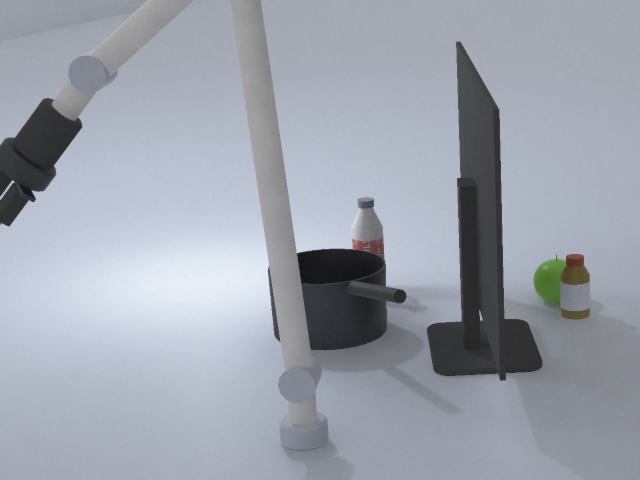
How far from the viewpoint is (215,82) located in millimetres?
4869

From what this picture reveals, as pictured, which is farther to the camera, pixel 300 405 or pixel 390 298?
pixel 390 298

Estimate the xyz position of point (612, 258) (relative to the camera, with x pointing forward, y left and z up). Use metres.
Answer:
(2.653, -0.562, -0.036)

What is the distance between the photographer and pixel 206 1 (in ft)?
24.181

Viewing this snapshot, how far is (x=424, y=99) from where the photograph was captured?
4329mm

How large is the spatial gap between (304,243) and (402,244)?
8.16 inches

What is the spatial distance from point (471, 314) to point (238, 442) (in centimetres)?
46.3

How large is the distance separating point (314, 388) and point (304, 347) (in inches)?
2.25

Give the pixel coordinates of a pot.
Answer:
(342, 302)

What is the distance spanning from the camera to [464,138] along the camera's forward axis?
2.330 meters

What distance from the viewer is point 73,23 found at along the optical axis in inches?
264.28

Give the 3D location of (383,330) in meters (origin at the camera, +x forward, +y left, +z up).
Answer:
(2.326, -0.107, -0.152)

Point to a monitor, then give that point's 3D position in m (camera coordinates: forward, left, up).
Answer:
(480,249), at (2.128, -0.247, -0.015)

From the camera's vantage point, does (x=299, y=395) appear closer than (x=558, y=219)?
Yes

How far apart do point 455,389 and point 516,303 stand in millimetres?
400

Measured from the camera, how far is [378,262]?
2.371 meters

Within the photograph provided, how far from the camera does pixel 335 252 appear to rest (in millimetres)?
2426

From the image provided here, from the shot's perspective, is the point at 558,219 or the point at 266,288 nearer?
the point at 266,288

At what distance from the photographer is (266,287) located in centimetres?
260.9
